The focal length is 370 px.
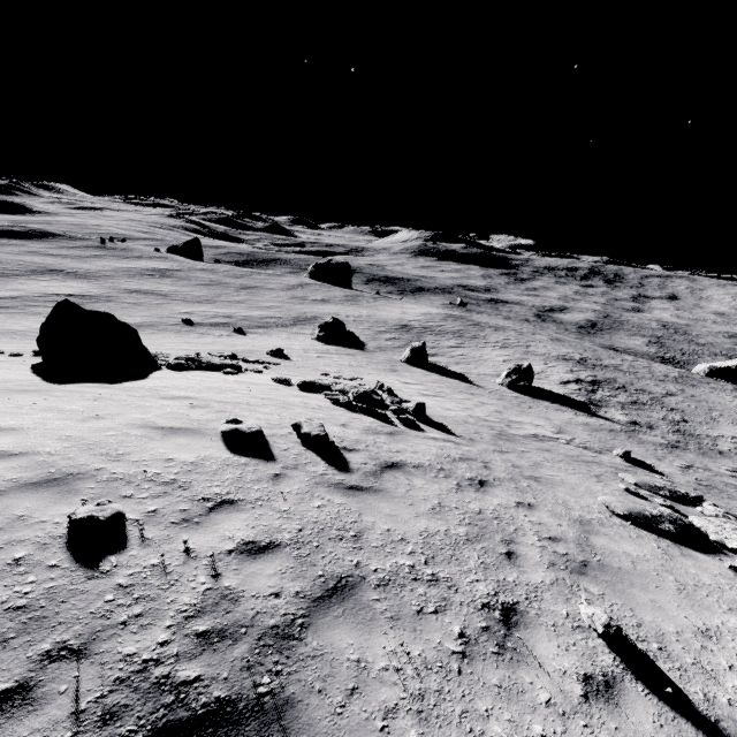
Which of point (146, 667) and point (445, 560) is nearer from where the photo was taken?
point (146, 667)

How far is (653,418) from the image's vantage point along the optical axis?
2753cm

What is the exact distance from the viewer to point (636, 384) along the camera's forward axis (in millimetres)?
36812

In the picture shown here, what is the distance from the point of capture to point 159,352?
19078 mm

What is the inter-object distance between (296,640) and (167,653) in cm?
113

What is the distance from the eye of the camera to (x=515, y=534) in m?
6.61

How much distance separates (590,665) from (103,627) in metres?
5.07

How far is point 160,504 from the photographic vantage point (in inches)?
199

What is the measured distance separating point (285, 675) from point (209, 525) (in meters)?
2.21

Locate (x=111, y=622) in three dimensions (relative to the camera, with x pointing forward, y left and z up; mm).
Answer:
(3303, 2307, -2276)

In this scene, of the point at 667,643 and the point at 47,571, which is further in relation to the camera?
the point at 667,643

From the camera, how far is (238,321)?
45.1 metres

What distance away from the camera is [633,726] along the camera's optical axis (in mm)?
3600

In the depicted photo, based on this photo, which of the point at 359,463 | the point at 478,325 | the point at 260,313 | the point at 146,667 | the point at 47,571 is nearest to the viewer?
the point at 146,667

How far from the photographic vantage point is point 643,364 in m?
48.2

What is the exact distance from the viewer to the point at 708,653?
4.79 metres

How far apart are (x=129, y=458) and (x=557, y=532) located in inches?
306

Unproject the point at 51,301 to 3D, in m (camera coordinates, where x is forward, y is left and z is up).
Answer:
(43.47, 37.42, 7.95)

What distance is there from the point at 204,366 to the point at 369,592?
1474 centimetres

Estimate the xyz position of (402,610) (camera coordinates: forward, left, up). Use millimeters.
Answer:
(4281, -395, -2816)

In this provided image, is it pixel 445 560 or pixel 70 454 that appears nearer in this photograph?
pixel 445 560

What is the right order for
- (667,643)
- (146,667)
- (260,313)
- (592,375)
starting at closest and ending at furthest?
1. (146,667)
2. (667,643)
3. (592,375)
4. (260,313)

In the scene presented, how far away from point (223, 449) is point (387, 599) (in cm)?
430
